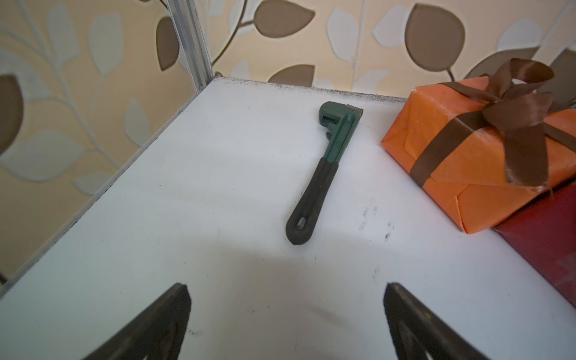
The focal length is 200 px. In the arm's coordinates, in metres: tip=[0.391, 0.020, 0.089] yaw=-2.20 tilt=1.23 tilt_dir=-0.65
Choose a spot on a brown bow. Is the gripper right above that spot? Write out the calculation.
Brown bow: at (514, 109)
Going straight down, the gripper lands at: (283, 327)
Offset right in the image ≈ 0.167 m
Offset up in the image ≈ 0.107 m
Image right, in the arm's axes = (cos(yaw), sin(yaw)) = (cos(-2.20), sin(-2.20)) = (-0.589, -0.808)
Image up, in the arm's axes = (-sin(yaw), cos(yaw)) = (0.808, -0.589)
Move = offset right * image right + offset up * image up = 0.167 * (-0.589, -0.808) + 0.107 * (0.808, -0.589) = (-0.012, -0.198) m
Target = tip + move = (0.391, 0.020) + (-0.012, -0.198) = (0.379, -0.178) m
Distance to move = sqrt((-0.012)^2 + (-0.198)^2) = 0.198 m
Lined up (within 0.02 m)? 0.198 >= 0.02, so no
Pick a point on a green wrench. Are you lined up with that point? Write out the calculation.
Green wrench: at (324, 168)
Going straight down, the gripper lands at: (283, 327)
Offset right in the image ≈ 0.046 m
Offset up in the image ≈ 0.144 m
Image right, in the arm's axes = (cos(yaw), sin(yaw)) = (cos(-2.20), sin(-2.20)) = (-0.589, -0.808)
Image up, in the arm's axes = (-sin(yaw), cos(yaw)) = (0.808, -0.589)
Move = offset right * image right + offset up * image up = 0.046 * (-0.589, -0.808) + 0.144 * (0.808, -0.589) = (0.089, -0.122) m
Target = tip + move = (0.391, 0.020) + (0.089, -0.122) = (0.480, -0.102) m
Distance to move = sqrt(0.089^2 + (-0.122)^2) = 0.151 m
Lined up (within 0.02 m)? 0.151 >= 0.02, so no
